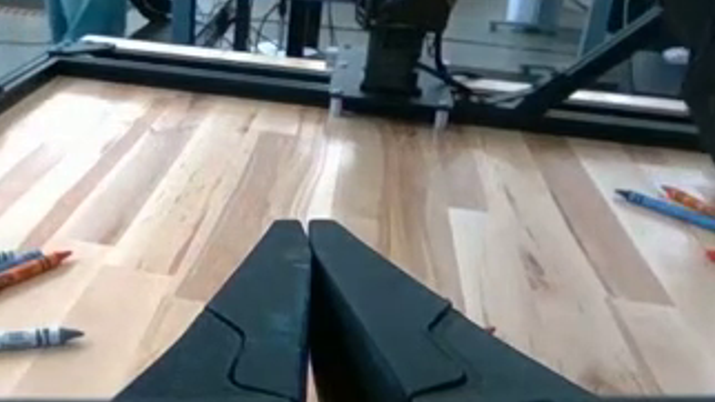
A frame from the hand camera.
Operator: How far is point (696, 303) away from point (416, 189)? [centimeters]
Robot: Roughly 20.8cm
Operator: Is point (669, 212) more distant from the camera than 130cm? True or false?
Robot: False
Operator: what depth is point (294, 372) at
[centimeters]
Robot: Roughly 6.4cm
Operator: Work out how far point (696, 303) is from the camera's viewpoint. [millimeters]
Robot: Roughly 501mm
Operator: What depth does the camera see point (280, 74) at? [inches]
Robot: Roughly 31.9in
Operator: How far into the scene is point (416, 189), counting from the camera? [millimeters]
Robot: Roughly 603mm
